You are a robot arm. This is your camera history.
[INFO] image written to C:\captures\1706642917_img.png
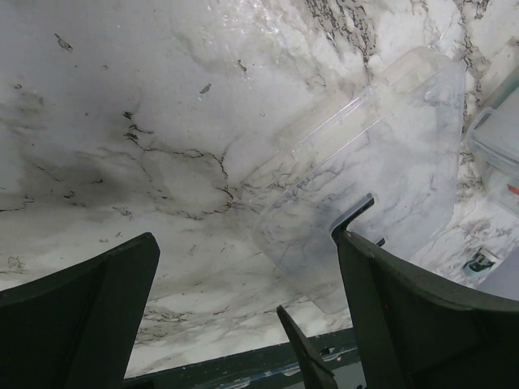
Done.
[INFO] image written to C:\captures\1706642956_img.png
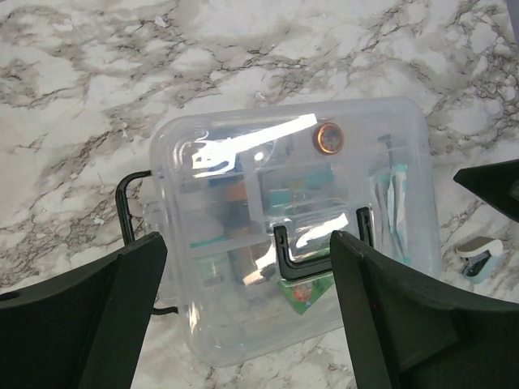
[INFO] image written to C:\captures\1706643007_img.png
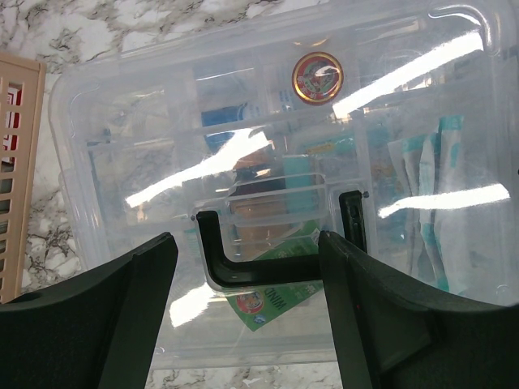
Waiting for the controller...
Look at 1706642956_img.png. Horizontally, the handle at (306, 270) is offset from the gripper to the right.
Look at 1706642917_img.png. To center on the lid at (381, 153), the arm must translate right.
